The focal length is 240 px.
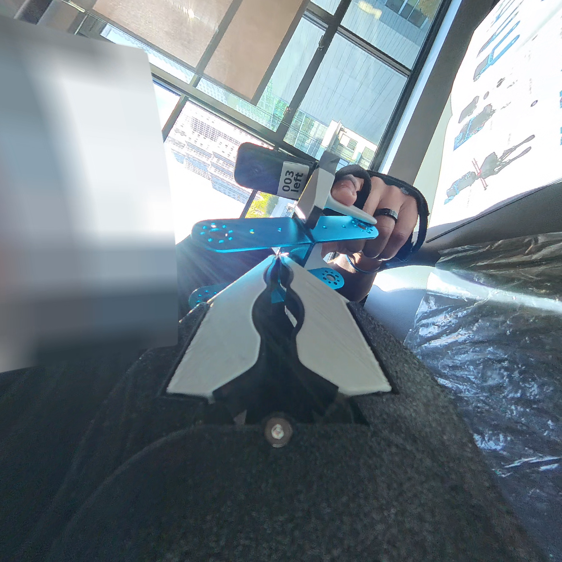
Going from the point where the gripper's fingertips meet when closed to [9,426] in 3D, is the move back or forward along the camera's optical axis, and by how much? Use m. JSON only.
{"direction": "forward", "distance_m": 0.021}

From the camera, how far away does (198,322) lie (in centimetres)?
8.5

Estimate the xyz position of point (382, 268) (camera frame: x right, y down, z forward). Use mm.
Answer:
(137, -16, 319)

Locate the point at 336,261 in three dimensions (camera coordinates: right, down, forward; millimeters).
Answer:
(86, -30, 364)

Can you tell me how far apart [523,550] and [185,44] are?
2.46 meters

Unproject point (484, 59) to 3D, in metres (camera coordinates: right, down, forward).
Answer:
(0.252, -0.274, 0.292)

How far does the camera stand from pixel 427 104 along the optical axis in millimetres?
1831

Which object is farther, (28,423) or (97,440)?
(28,423)

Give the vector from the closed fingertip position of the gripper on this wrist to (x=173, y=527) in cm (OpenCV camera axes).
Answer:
(-1.7, 5.6, -11.3)

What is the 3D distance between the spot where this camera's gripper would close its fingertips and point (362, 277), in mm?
212

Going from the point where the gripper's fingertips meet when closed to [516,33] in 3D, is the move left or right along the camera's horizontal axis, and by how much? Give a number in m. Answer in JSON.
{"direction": "right", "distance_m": 0.259}

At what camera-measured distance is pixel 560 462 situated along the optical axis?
0.342 feet

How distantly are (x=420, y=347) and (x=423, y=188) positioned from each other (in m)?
0.23

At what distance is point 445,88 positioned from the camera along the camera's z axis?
1.87 m

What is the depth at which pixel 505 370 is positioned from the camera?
0.14 meters

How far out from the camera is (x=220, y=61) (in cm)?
167.2

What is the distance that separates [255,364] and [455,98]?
44.9cm

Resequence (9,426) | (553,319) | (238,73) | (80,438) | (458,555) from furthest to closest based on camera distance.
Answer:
(238,73)
(80,438)
(9,426)
(553,319)
(458,555)

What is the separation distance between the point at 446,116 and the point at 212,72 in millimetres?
1944

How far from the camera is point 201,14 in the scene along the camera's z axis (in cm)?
167.9

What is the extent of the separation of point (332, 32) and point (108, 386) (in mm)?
2931

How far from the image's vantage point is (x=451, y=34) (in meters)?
1.90

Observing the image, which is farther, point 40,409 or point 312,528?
point 40,409

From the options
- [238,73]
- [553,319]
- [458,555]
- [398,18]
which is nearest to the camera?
[458,555]

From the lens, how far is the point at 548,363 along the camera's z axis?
0.401 feet

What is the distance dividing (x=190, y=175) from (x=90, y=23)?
1.08 metres

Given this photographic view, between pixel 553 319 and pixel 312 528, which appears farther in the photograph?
pixel 553 319
